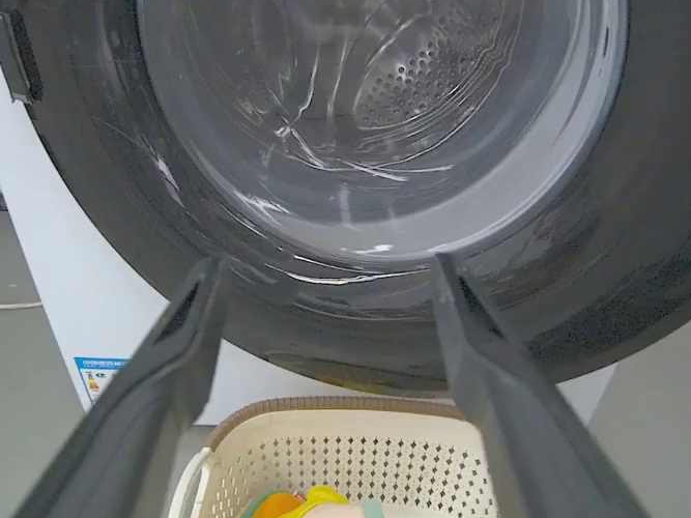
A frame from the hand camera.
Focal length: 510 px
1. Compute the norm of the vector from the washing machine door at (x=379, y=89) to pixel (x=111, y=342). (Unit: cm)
Around 37.5 centimeters, point to point.
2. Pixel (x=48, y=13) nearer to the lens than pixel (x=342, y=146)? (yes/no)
yes
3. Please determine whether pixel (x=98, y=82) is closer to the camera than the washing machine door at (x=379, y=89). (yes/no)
yes
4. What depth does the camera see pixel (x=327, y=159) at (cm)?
Roughly 44.3 centimeters.
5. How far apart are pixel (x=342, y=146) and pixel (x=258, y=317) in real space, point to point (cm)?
About 16.6 centimeters.
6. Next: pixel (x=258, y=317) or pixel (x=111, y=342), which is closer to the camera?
Should be pixel (x=258, y=317).
